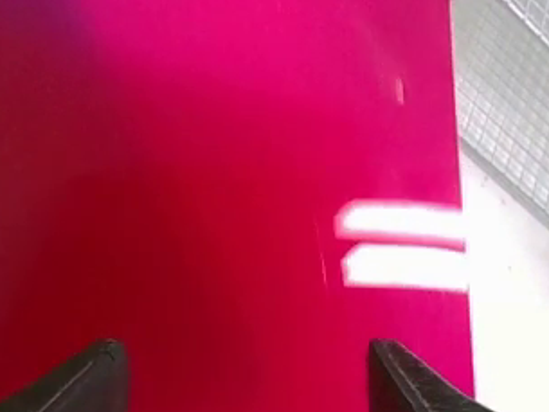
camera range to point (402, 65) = 27.0 centimeters
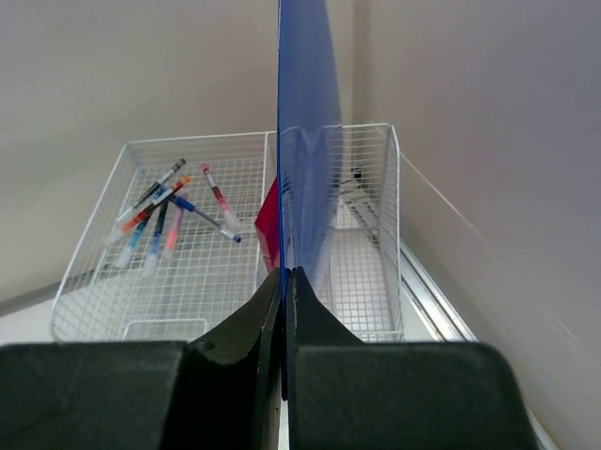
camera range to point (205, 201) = 52.3 centimeters
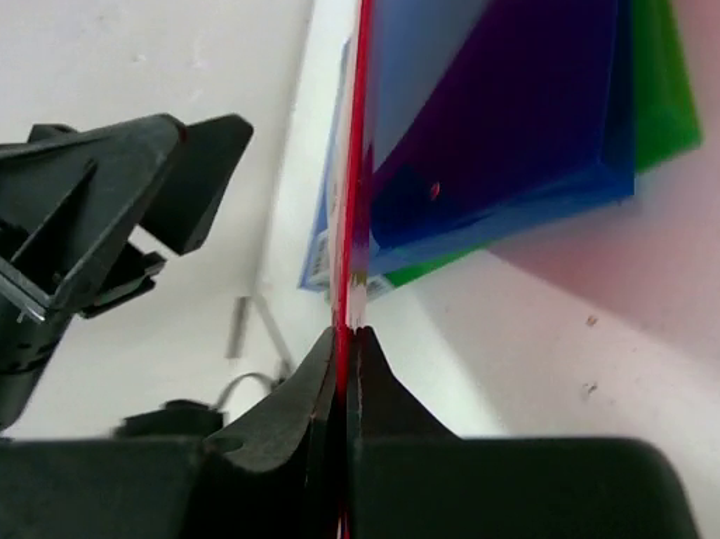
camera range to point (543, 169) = 21.1 centimeters
